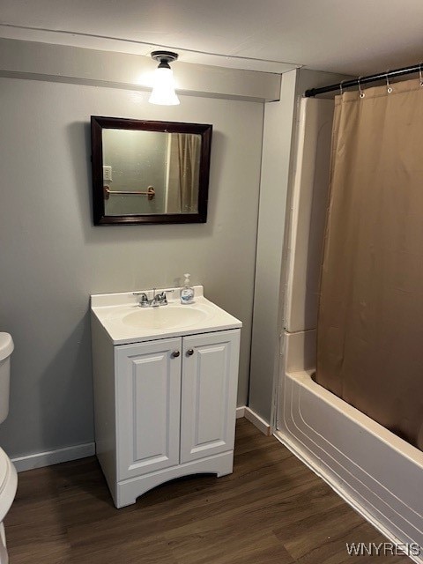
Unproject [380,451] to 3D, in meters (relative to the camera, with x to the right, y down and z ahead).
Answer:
(0.73, 0.73, 2.04)

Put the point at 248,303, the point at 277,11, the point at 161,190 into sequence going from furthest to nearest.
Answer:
the point at 248,303, the point at 161,190, the point at 277,11

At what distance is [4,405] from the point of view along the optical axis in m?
2.10

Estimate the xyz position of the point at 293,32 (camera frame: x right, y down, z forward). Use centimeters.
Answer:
(29, -89, 169)

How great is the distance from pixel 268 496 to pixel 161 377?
80cm

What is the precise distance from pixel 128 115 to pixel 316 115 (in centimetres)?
93

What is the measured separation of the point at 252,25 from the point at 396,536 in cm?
209

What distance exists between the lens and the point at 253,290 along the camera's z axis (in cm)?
277

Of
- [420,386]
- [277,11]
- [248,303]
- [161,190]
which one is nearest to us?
[277,11]

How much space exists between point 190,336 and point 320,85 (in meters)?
1.40

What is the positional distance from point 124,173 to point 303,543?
183cm

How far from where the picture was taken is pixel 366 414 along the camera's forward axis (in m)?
2.24

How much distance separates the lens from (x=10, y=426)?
2320mm

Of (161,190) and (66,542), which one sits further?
(161,190)

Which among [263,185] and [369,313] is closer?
[369,313]

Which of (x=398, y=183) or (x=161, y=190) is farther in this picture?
(x=161, y=190)

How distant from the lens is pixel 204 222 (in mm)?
2520

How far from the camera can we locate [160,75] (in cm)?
196

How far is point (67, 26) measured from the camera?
5.58ft

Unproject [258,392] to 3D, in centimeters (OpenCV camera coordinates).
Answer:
(28, 66, 281)

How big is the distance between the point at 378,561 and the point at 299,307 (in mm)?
1222

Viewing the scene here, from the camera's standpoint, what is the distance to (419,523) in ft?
6.22

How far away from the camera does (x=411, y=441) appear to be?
79.7 inches
